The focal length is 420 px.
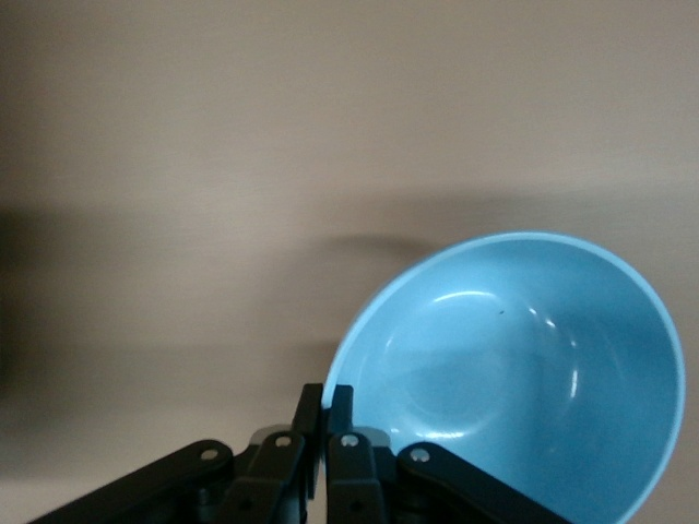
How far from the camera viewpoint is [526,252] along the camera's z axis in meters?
0.15

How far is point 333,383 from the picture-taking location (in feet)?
0.46

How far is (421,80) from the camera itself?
0.20m

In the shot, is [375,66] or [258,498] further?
[375,66]

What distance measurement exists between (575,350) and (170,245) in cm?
18.8

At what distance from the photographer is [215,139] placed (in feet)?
0.66

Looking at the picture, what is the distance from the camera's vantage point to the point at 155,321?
0.692 feet

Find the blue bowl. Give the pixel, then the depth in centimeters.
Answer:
[524,371], 17.8 centimeters

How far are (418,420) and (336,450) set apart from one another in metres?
0.07

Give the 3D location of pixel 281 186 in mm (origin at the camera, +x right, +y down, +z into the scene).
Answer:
(-34, -39, 204)

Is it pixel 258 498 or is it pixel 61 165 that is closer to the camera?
pixel 258 498

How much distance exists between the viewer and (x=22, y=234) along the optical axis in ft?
0.68

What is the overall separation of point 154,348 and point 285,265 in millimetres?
79

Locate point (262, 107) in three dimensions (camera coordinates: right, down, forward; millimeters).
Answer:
(-43, -75, 200)

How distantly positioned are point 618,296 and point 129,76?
228mm

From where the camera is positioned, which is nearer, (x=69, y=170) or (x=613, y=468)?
(x=613, y=468)

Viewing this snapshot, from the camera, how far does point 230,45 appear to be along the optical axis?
0.20 metres

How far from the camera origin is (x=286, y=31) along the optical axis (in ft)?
0.64
